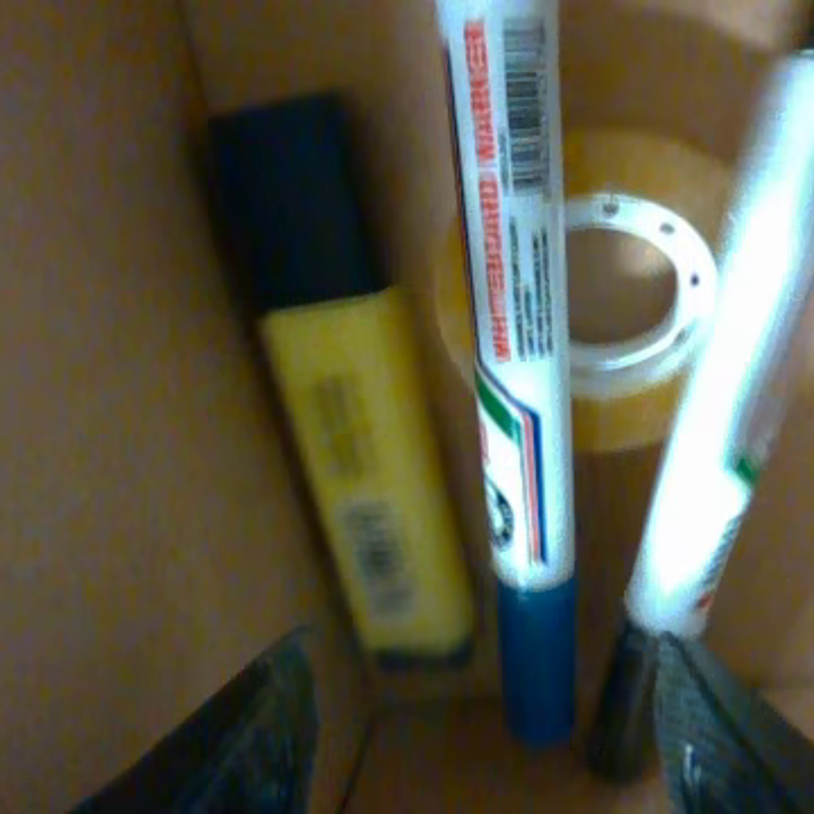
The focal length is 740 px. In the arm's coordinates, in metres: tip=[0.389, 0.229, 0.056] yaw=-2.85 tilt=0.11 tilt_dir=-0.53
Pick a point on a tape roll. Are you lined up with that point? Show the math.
Tape roll: pixel (645, 184)
Going straight down, the gripper lands at: (507, 531)
Offset right in the image ≈ 0.022 m
Offset up in the image ≈ 0.058 m
Image right, in the arm's axes = (cos(yaw), sin(yaw)) = (cos(-2.85), sin(-2.85)) = (-0.958, -0.287)
Image up, in the arm's axes = (-sin(yaw), cos(yaw)) = (0.287, -0.958)
Move = offset right * image right + offset up * image up = 0.022 * (-0.958, -0.287) + 0.058 * (0.287, -0.958) = (-0.004, -0.062) m
New position = tip + move = (0.389, 0.229) + (-0.004, -0.062) = (0.385, 0.167) m
Distance to move = sqrt((-0.004)^2 + (-0.062)^2) = 0.062 m
Lined up (within 0.02 m)? 0.062 >= 0.02, so no
